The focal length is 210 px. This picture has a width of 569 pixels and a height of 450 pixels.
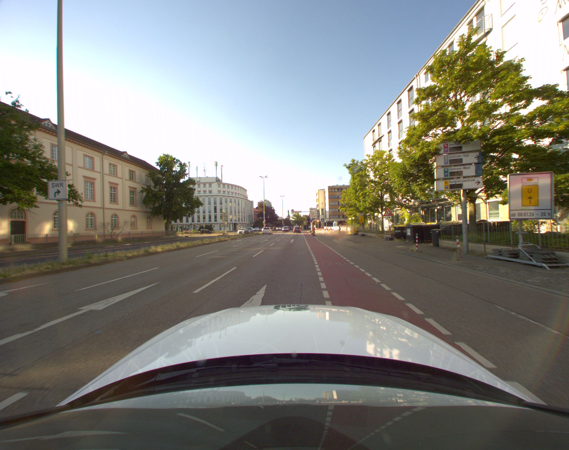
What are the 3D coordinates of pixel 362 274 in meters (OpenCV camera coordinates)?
(2.29, 1.55, 6.60)

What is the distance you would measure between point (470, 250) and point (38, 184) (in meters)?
30.7

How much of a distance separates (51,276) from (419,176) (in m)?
15.9

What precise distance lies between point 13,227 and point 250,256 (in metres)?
26.9

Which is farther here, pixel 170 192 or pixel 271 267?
pixel 170 192

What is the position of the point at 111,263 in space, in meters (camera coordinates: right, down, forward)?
(-7.94, 1.76, 9.53)

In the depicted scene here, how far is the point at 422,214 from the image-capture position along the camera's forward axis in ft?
81.6

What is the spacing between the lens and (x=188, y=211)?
42.7 m

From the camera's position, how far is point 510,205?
7.51 metres

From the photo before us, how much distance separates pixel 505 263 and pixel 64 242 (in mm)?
33161

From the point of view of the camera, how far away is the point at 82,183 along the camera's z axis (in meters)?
27.5

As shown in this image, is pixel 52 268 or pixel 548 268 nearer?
pixel 548 268

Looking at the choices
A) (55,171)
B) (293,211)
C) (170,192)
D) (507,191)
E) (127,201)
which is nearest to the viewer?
(507,191)

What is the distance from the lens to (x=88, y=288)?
5574 millimetres

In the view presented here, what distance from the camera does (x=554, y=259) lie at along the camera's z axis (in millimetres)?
6669

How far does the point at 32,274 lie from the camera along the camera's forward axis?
269 inches

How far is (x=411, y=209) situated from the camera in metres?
26.9

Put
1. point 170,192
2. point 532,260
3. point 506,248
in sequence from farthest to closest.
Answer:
point 170,192, point 506,248, point 532,260

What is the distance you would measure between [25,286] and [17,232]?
25015 millimetres

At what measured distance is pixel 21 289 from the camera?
5512mm

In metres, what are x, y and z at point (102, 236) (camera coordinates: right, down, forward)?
(-26.06, 1.83, 29.83)

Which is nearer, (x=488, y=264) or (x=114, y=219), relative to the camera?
(x=488, y=264)

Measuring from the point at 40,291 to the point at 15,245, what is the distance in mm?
20678
